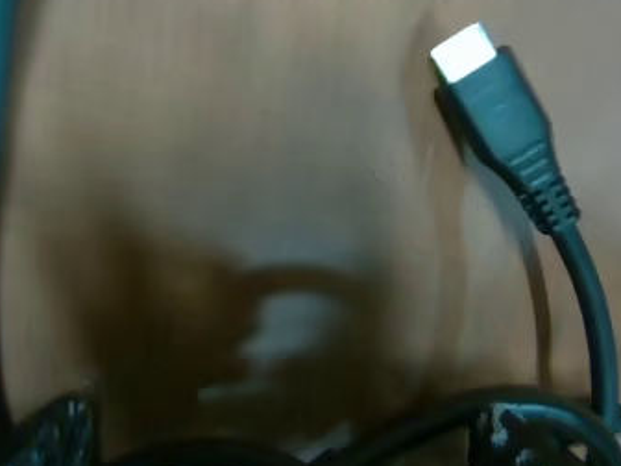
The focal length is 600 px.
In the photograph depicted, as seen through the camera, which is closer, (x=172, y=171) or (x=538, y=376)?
(x=172, y=171)

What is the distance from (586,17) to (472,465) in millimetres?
112

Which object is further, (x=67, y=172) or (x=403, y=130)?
(x=403, y=130)

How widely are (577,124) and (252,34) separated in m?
0.094

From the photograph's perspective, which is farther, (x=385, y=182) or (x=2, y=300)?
(x=385, y=182)

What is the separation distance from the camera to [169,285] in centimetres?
10.3

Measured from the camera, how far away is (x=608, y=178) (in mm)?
166

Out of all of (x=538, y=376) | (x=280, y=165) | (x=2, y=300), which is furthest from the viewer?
(x=538, y=376)

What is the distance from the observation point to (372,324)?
129mm

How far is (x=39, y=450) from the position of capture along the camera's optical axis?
7.6 cm

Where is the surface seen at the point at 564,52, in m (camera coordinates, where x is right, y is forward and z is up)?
(0.062, 0.147, 0.044)

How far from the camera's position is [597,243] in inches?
6.64

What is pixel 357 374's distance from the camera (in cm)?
12.9

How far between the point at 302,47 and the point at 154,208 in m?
0.039

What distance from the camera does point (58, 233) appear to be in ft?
0.299

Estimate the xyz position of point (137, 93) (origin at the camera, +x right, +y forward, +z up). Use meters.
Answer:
(-0.027, 0.094, 0.022)

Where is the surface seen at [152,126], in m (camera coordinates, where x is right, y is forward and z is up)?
(-0.026, 0.096, 0.017)

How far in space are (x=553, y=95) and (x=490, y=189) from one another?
3.0 cm

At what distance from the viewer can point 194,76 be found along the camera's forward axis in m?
0.098

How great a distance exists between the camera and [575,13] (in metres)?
0.146

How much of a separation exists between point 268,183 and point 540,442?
0.060 meters

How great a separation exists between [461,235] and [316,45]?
57 millimetres

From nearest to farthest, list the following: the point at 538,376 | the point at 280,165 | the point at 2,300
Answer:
the point at 2,300
the point at 280,165
the point at 538,376
